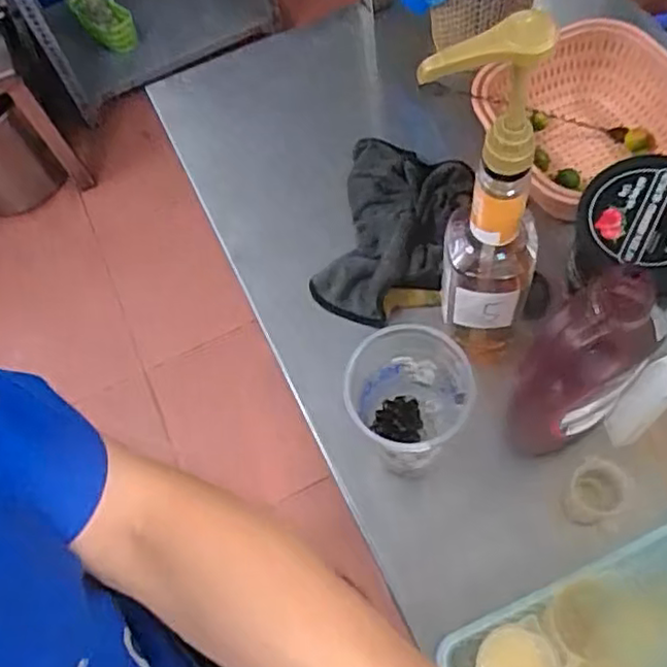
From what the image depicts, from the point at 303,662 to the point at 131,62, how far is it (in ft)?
5.585

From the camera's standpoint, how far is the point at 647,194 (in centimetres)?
54.1

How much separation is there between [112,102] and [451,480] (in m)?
1.509

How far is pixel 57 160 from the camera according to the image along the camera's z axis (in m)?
1.663

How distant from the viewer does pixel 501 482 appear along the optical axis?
25.96 inches

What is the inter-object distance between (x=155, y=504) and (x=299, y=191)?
21.17 inches

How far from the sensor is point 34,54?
1.690 metres

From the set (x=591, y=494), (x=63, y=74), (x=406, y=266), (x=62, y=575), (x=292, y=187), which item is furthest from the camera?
(x=63, y=74)

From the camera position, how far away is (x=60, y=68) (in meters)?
1.717

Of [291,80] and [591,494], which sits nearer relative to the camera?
[591,494]

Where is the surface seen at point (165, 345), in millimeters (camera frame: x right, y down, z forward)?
(-458, 29, 1923)

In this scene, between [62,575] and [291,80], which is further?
[291,80]

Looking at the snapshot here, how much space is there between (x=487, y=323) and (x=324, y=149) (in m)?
0.388

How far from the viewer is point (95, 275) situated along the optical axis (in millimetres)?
1853

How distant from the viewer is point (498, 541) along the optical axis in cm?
67.0

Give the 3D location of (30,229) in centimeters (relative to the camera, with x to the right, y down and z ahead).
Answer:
(-75.5, -26.5, 175.2)

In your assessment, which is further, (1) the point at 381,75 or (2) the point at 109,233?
(2) the point at 109,233

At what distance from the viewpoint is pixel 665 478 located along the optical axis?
1.981ft

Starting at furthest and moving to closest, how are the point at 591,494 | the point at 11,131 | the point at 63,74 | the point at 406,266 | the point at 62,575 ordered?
the point at 63,74
the point at 11,131
the point at 406,266
the point at 591,494
the point at 62,575

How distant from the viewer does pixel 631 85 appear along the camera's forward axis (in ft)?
2.326

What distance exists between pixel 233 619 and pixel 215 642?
0.056 ft

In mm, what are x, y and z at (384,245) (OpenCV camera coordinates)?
(52, -91, 698)

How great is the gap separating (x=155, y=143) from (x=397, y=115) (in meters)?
1.177
